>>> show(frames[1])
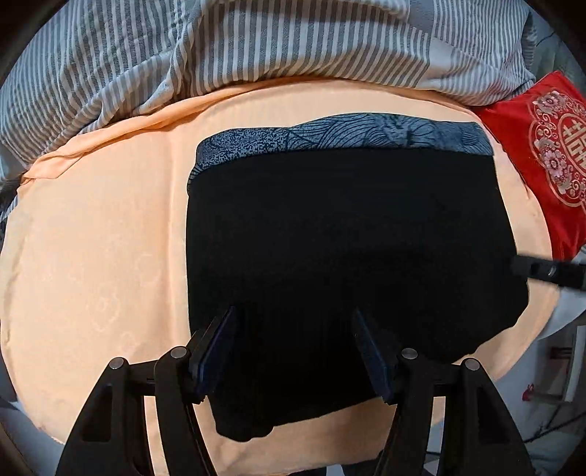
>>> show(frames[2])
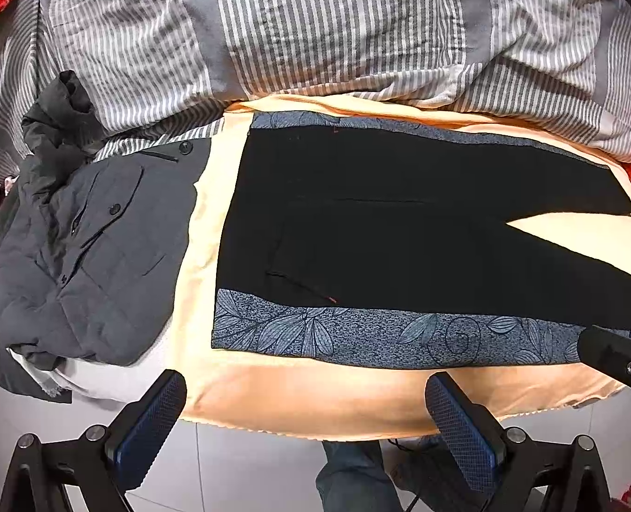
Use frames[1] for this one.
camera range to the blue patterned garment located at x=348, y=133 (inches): 4.1
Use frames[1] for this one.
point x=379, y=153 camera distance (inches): 4.1
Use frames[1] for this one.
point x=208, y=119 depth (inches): 8.8
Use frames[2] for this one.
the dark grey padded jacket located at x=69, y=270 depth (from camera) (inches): 13.0
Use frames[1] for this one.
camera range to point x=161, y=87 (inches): 7.4
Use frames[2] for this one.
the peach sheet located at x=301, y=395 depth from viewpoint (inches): 11.7
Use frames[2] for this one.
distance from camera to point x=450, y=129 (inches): 17.2
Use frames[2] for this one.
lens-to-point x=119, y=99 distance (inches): 14.8
